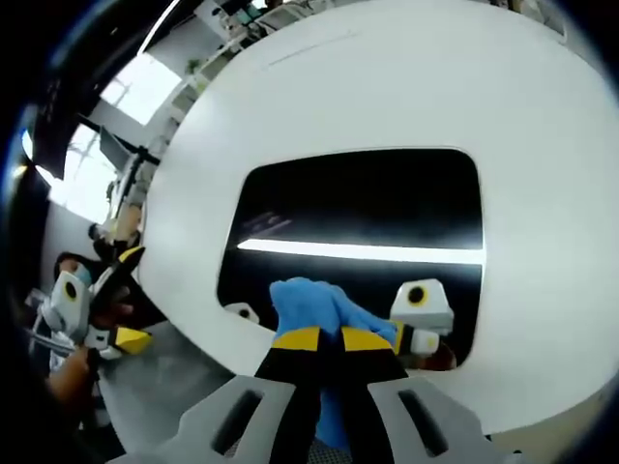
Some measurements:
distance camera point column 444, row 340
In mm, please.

98 mm

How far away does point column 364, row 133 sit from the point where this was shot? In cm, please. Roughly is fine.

17 cm

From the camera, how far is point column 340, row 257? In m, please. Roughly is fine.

0.15 m

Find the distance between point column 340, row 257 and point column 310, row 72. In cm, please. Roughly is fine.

32 cm

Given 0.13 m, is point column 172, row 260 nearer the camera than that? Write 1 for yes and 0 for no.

0

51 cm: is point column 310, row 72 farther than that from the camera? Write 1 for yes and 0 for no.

0

